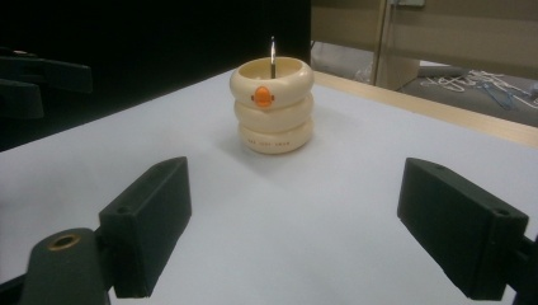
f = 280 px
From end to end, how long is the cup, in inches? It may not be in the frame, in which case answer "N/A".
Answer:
5.4
